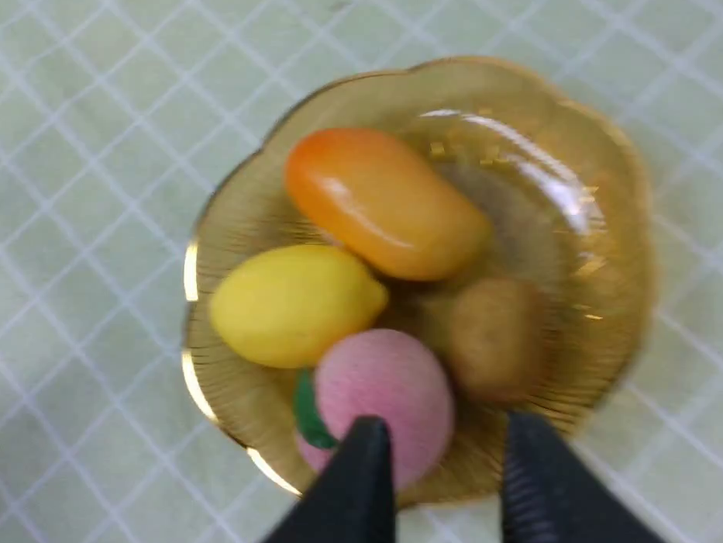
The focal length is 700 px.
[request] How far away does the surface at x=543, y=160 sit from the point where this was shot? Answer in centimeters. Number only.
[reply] 34.1
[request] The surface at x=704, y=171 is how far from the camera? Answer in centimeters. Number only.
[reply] 33.7
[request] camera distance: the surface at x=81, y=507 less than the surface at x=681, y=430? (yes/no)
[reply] no
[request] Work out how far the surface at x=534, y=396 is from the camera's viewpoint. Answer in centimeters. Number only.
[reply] 31.0
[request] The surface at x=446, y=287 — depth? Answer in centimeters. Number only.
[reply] 33.3
